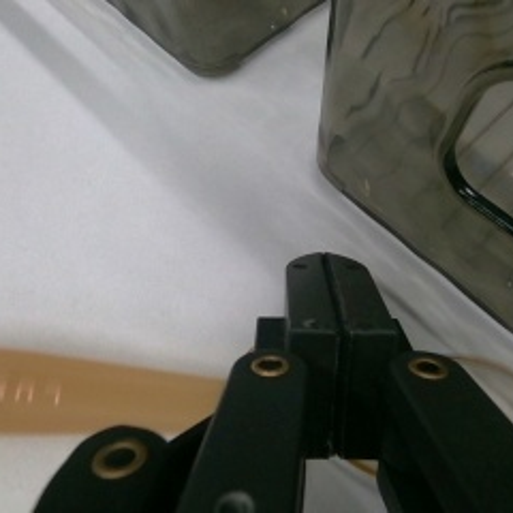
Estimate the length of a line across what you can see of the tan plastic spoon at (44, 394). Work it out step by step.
Actual size: about 1.9 cm
Edge pixels: (43, 350), (45, 434)
Size in the image = sqrt((45 - 43)^2 + (434 - 350)^2) = 84 px
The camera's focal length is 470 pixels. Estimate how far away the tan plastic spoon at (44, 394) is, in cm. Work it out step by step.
Depth = focal length * actual size / size in the image = 470 * 1.9 / 84 = 10.6 cm
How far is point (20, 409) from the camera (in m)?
0.10
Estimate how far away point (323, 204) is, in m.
0.12
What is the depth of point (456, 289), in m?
0.11
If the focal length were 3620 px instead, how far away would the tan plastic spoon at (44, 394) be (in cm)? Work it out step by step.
Depth = focal length * actual size / size in the image = 3620 * 1.9 / 84 = 81.9 cm
